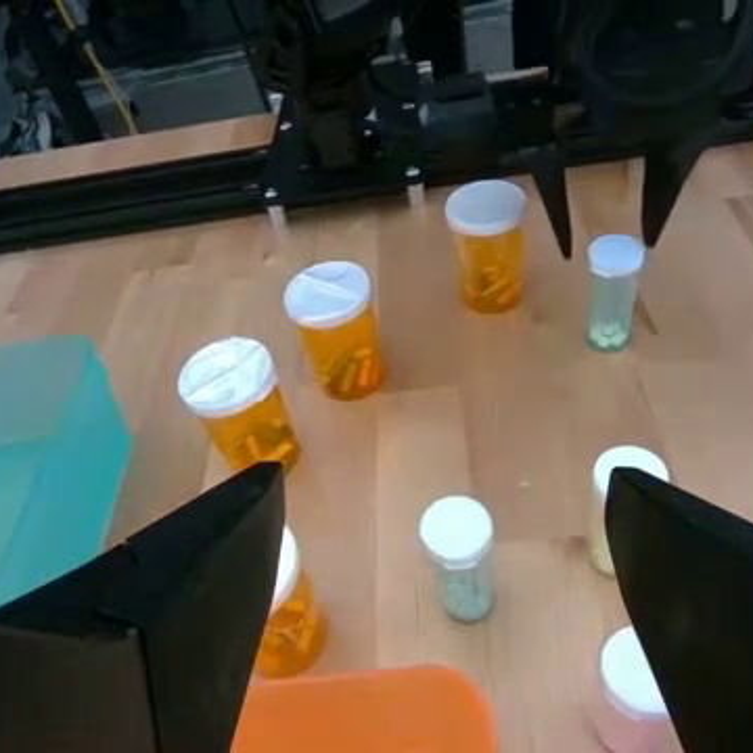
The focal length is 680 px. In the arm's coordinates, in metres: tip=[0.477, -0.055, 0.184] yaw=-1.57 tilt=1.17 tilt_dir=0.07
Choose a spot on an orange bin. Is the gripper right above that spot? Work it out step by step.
Orange bin: at (415, 708)
Going straight down, the gripper lands: below the picture
Offset right in the picture ≈ -0.022 m
Offset up in the picture ≈ 0.021 m
Picture right, in the arm's axes = (cos(yaw), sin(yaw)) = (cos(-1.57), sin(-1.57)) = (0.001, -1.000)
Picture up, in the arm's axes = (-sin(yaw), cos(yaw)) = (1.000, 0.001)
Move = offset right × picture right + offset up × picture up = -0.022 × (0.001, -1.000) + 0.021 × (1.000, 0.001) = (0.021, 0.022) m
New position = tip + move = (0.477, -0.055) + (0.021, 0.022) = (0.498, -0.033) m
Distance to move = √(0.021² + 0.022²) = 0.030 m
Lined up (within 0.02 m)? 0.030 ≥ 0.02, so no
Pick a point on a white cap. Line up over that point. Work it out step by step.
White cap: at (457, 521)
Going straight down, the gripper lands: below the picture
Offset right in the picture ≈ -0.003 m
Offset up in the picture ≈ 0.085 m
Picture right, in the arm's axes = (cos(yaw), sin(yaw)) = (cos(-1.57), sin(-1.57)) = (0.001, -1.000)
Picture up, in the arm's axes = (-sin(yaw), cos(yaw)) = (1.000, 0.001)
Move = offset right × picture right + offset up × picture up = -0.003 × (0.001, -1.000) + 0.085 × (1.000, 0.001) = (0.085, 0.003) m
New position = tip + move = (0.477, -0.055) + (0.085, 0.003) = (0.562, -0.052) m
Distance to move = √(0.085² + 0.003²) = 0.085 m
Lined up to begin with (within 0.02 m)? 0.085 ≥ 0.02, so no
